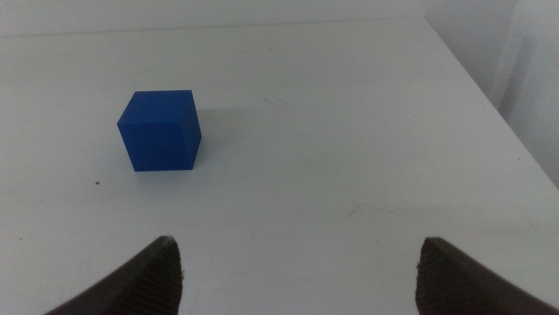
[request] Does the blue cube at (161, 129) have a width larger than 10cm?
[reply] No
[request] What depth does the camera see the blue cube at (161, 129) at, in centimeters?
[reply] 31.9cm.
